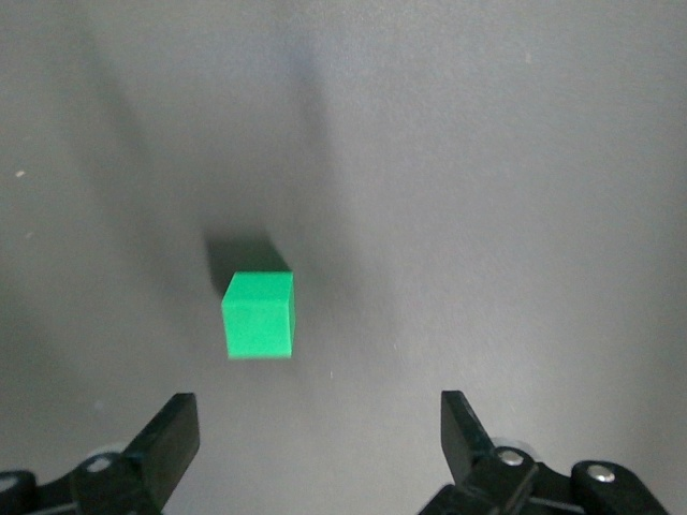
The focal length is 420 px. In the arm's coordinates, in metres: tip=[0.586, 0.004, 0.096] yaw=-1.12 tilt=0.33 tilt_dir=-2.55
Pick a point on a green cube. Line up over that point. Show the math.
Green cube: at (259, 310)
Going straight down, the gripper lands at: (321, 297)
Error right in the image ≈ -0.032 m
Error up in the image ≈ 0.012 m (as if seen from straight overhead; perspective puts the point's pixel below the landing spot)
Image right, in the arm's axes = (cos(yaw), sin(yaw)) = (cos(-1.12), sin(-1.12)) = (0.436, -0.900)
Image up, in the arm's axes = (-sin(yaw), cos(yaw)) = (0.900, 0.436)
Move = error right × image right + error up × image up = -0.032 × (0.436, -0.900) + 0.012 × (0.900, 0.436) = (-0.003, 0.034) m
New position = tip + move = (0.586, 0.004) + (-0.003, 0.034) = (0.583, 0.038) m
Distance to move = √((-0.003)² + 0.034²) = 0.034 m
Lined up before moving (within 0.02 m)? 0.034 ≥ 0.02, so no
